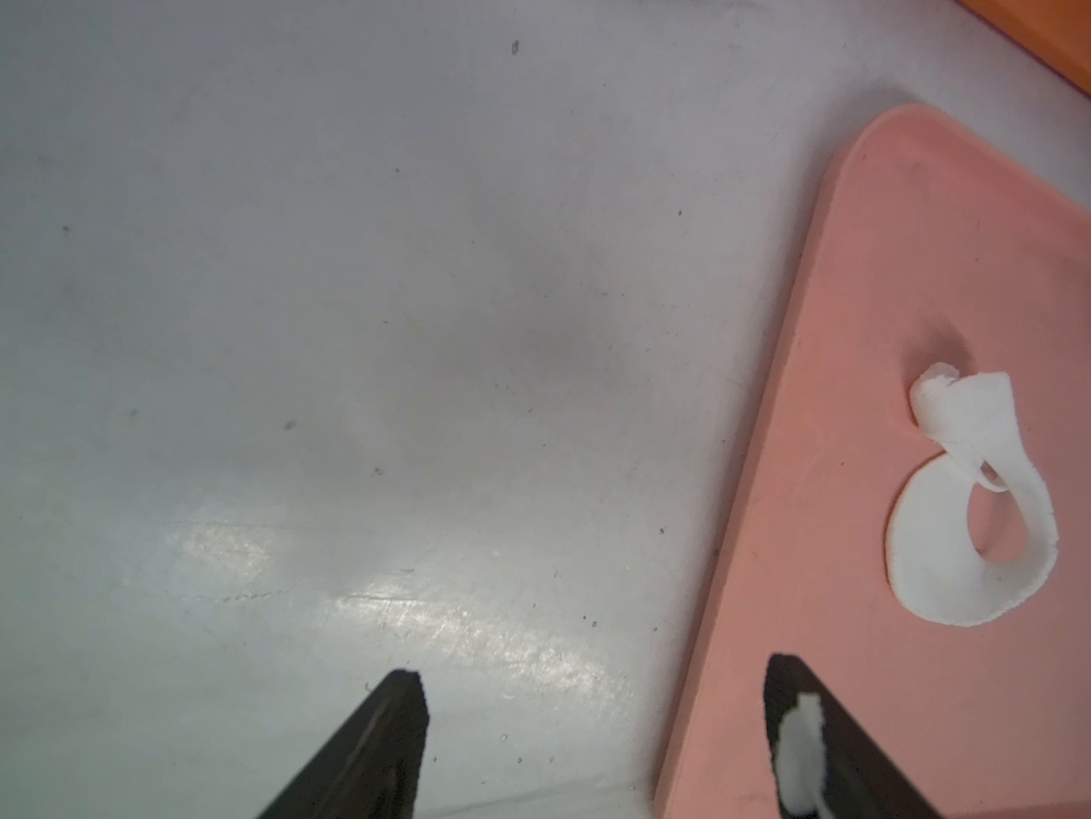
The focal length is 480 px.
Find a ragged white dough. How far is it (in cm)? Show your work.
Position in the image: (948, 584)
Opposite edges: (960, 625), (996, 373)
Apparent size = sqrt((996 - 960)^2 + (625 - 373)^2) = 255 px
Physical size ≈ 10.0 cm
Distance from the camera = focal length * physical size / apparent size = 480 * 10.0 / 255 = 18.8 cm
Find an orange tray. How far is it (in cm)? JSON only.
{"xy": [1035, 717], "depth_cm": 25.7}
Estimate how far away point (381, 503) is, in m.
0.134
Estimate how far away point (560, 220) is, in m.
0.137
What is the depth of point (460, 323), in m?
0.133
